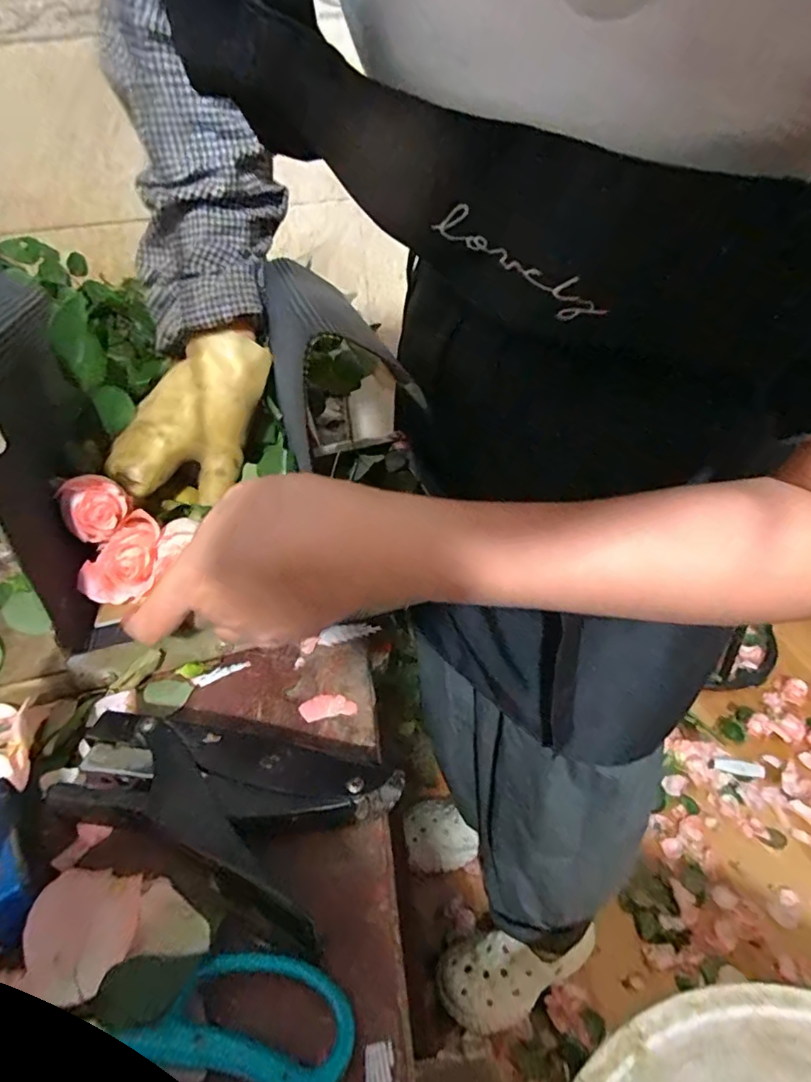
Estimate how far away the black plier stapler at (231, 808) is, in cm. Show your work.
Edge pixels: (45, 803), (316, 932)
Physical size ≈ 13.9 cm
Size in pixels = sqrt((316 - 45)^2 + (932 - 803)^2) = 300 px
Focal length ≈ 550 px
Depth = focal length * physical size / size in pixels = 550 * 13.9 / 300 = 25.5 cm
